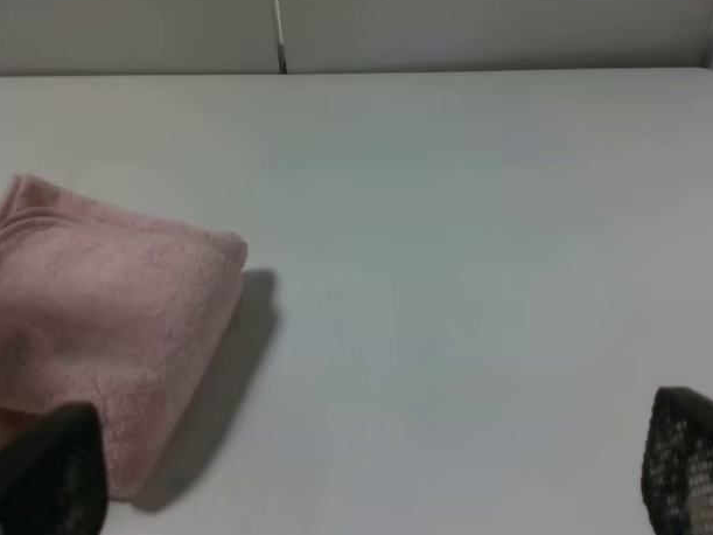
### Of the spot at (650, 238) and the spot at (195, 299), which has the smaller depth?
Of the spot at (650, 238) and the spot at (195, 299), the shallower in depth is the spot at (195, 299).

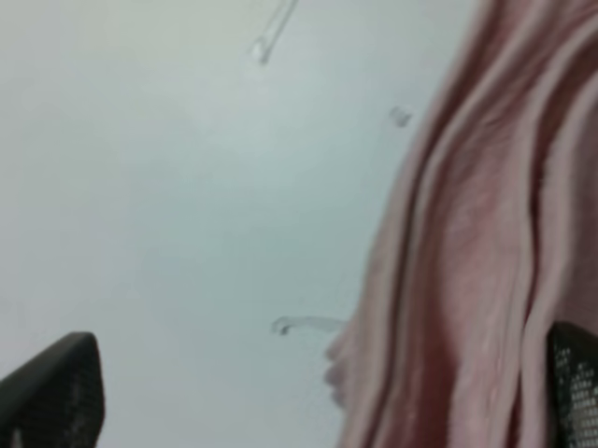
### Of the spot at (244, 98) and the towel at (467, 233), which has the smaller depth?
Of the spot at (244, 98) and the towel at (467, 233), the shallower in depth is the towel at (467, 233).

